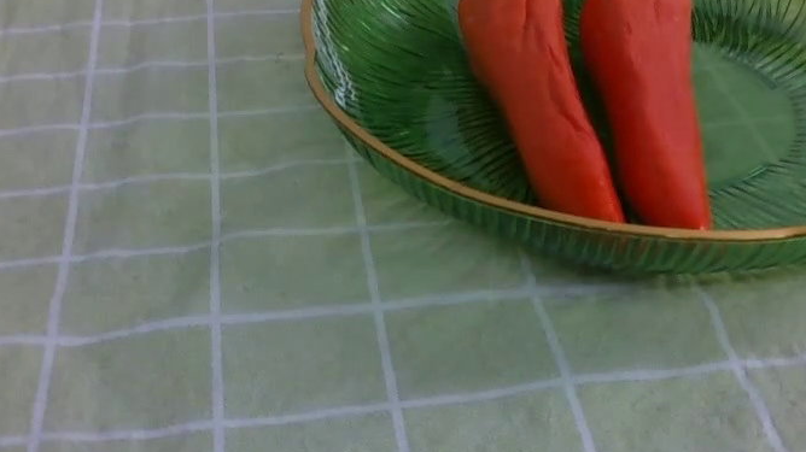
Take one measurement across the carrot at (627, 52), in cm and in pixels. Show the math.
Real span ≈ 3.6 cm
Edges: (583, 55), (691, 48)
Span in the image = √((691 - 583)² + (55 - 48)²) = 108 px
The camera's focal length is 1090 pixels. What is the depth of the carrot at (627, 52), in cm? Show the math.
Depth = focal length × real span / span in the image = 1090 × 3.6 / 108 = 36.3 cm
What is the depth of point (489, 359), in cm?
29.9
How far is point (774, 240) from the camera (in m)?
0.287
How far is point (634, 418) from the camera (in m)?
0.282
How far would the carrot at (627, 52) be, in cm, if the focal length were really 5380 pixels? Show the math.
Depth = focal length × real span / span in the image = 5380 × 3.6 / 108 = 179.3 cm
